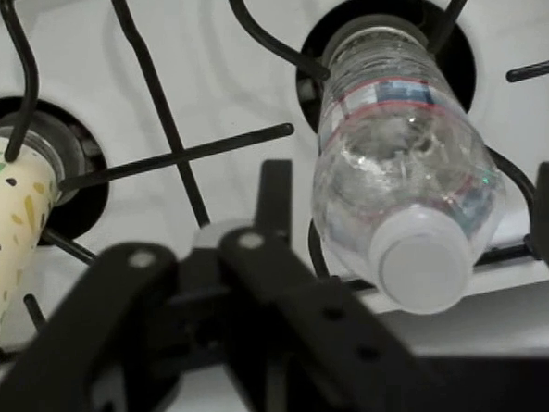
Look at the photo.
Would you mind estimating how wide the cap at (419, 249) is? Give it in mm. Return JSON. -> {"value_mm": 28}
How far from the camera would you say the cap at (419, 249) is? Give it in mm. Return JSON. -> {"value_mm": 188}
